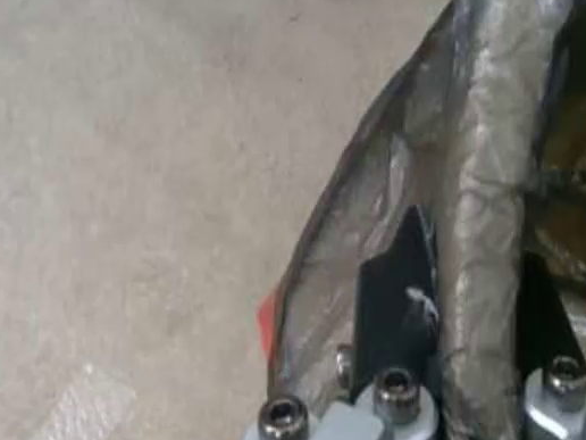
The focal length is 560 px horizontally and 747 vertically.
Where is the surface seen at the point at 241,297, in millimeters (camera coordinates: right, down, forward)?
(-39, 47, 454)

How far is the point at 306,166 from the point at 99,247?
178 mm

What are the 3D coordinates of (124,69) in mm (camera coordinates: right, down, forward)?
(-155, -104, 554)

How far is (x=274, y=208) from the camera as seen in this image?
0.486 m

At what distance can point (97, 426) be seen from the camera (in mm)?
420

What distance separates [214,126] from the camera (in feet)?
1.718

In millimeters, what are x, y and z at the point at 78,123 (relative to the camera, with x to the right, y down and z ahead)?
(-188, -63, 532)

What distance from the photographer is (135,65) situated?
0.556 meters

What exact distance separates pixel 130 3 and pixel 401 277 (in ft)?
1.756

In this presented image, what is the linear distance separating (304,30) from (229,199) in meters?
0.160

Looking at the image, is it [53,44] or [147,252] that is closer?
[147,252]

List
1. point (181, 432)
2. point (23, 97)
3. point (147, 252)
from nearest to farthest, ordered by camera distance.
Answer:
point (181, 432), point (147, 252), point (23, 97)

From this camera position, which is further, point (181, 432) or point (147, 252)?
point (147, 252)

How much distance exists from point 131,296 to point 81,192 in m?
0.090

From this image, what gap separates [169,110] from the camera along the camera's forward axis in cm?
53.3

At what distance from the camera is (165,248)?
477 millimetres

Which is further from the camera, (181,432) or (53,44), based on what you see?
(53,44)

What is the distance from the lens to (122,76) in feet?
1.809

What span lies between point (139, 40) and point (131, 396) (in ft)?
0.880

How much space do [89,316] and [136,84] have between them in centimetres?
17.6

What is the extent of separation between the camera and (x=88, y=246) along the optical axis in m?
0.481

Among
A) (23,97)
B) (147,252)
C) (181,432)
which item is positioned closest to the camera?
(181,432)

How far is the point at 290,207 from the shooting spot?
48.5cm
